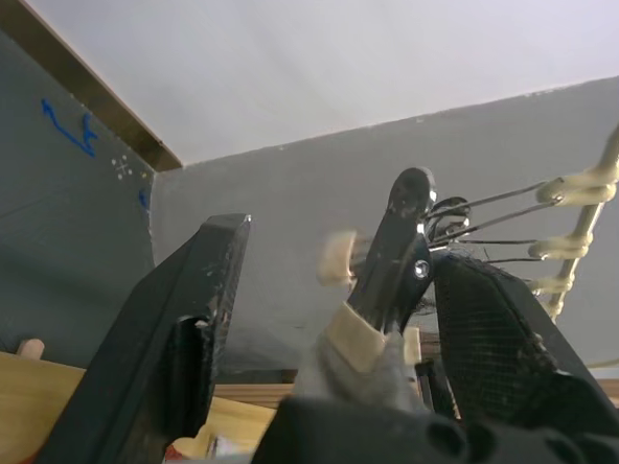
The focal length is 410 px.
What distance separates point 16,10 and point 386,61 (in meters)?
0.649

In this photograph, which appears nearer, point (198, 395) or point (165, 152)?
point (198, 395)

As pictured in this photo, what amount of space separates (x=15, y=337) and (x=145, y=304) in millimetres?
822

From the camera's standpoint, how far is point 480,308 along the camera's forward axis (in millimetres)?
80

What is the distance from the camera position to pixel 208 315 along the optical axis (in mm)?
62

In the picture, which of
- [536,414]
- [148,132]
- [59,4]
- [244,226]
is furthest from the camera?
[148,132]

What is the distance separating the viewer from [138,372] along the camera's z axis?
2.17 inches

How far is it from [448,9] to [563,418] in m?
0.755

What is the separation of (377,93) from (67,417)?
33.61 inches

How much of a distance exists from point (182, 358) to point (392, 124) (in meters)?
0.883

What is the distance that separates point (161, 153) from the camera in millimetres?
1032

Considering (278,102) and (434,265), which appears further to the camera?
(278,102)

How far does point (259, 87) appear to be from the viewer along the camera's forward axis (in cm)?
82.7

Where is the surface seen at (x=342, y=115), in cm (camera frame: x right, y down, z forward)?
(7.2, -25.5, 89.0)

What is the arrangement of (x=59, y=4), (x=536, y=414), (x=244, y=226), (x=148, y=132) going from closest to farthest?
(x=536, y=414) < (x=244, y=226) < (x=59, y=4) < (x=148, y=132)

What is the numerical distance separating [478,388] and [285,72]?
79.4 cm

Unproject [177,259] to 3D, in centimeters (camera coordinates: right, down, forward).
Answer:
(-2.4, 0.5, 7.5)

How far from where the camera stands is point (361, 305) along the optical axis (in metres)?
0.105

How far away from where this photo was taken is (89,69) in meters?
0.796

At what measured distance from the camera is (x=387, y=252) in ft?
0.339

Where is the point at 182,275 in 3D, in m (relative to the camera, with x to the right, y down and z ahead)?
(-0.022, 0.007, 0.071)

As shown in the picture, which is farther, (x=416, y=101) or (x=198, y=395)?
(x=416, y=101)

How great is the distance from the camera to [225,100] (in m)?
0.864
